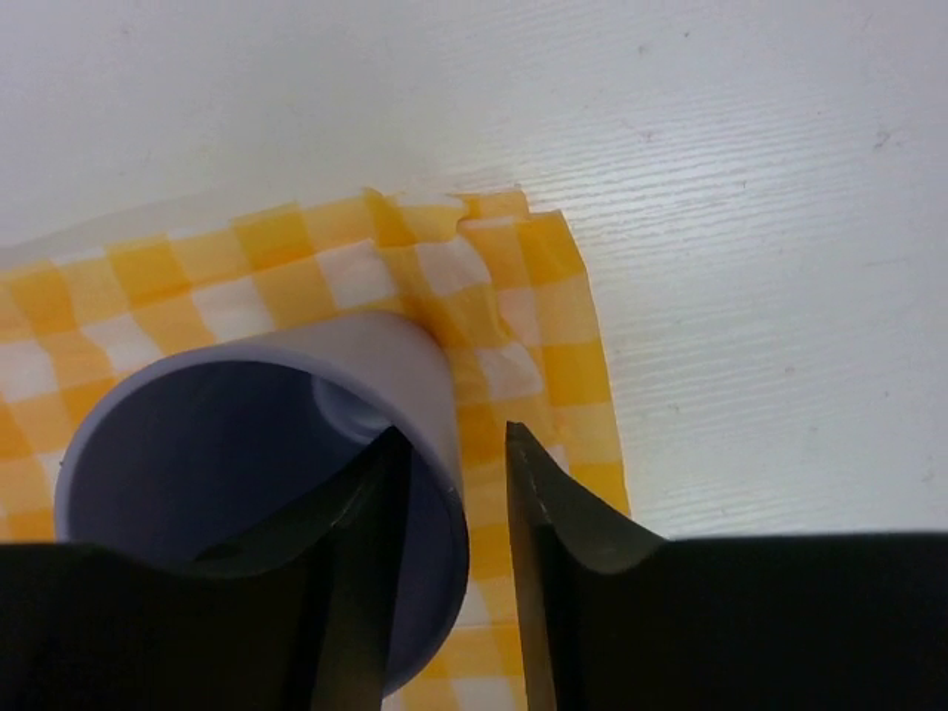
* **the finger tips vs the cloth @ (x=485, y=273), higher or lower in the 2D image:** lower
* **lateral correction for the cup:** left
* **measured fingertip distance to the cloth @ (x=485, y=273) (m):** 0.074
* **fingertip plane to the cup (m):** 0.012
